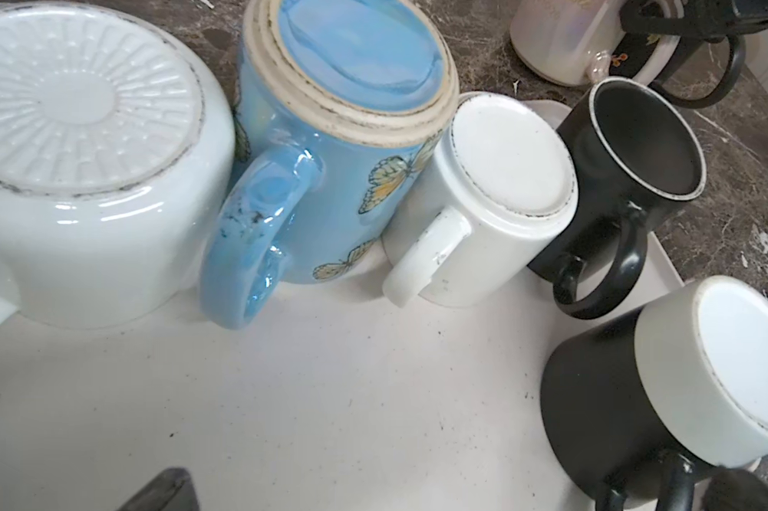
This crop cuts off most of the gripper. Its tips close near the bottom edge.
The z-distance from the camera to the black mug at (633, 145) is 27.6 centimeters.
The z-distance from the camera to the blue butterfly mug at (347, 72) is 18.3 centimeters.
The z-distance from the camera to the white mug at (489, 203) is 22.8 centimeters.
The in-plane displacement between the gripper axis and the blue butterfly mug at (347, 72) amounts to 3.6 centimeters left and 4.7 centimeters up.
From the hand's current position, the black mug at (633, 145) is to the right.
